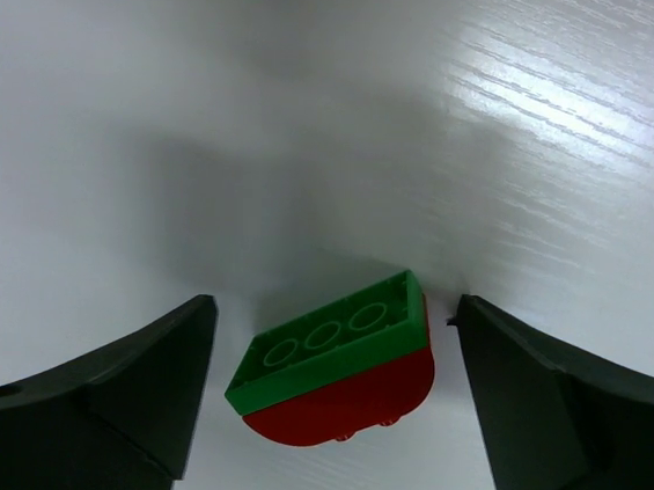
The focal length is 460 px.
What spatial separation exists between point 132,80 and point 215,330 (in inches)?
3.46

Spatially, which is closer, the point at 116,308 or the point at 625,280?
the point at 625,280

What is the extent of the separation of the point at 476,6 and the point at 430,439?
148mm

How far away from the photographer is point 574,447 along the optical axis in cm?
7.6

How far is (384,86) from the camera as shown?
127 millimetres

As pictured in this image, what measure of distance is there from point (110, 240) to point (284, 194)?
0.214 ft

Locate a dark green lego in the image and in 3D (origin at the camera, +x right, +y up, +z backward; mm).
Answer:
(330, 345), at (1, -29, -131)

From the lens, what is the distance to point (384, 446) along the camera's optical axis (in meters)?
0.177

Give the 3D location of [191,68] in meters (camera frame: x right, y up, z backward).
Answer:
(-0.040, 0.052, -0.134)

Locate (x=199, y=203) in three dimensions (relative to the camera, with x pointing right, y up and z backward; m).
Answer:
(-0.041, 0.014, -0.149)

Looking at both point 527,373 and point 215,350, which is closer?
point 527,373

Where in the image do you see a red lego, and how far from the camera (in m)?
(347, 403), 0.131 m

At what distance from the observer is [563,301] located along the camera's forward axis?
0.143m

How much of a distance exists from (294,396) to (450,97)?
0.096m

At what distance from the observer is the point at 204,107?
0.450 ft

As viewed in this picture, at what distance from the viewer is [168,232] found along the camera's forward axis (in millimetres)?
155

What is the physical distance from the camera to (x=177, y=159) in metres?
0.145

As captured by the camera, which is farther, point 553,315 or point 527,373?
point 553,315

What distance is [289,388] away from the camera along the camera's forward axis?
13.1cm
